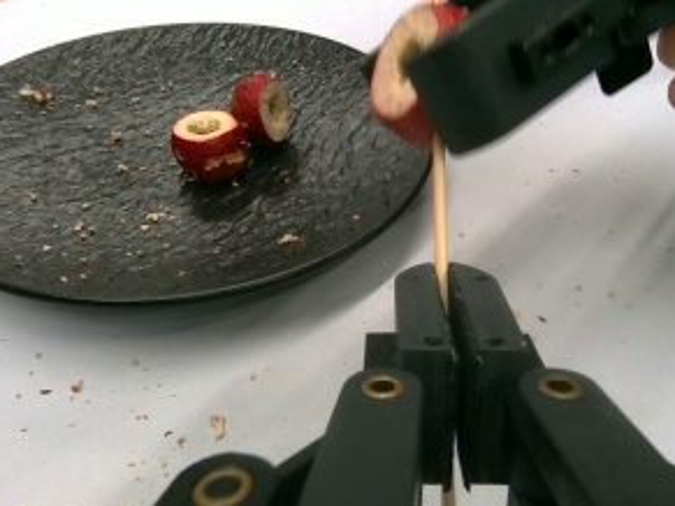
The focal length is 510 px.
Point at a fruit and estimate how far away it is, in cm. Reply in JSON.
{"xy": [209, 145], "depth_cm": 19.6}
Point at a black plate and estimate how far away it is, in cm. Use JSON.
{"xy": [59, 212], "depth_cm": 18.6}
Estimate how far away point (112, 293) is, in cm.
15.0
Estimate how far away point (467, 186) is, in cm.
23.8
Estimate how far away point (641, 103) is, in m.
0.308
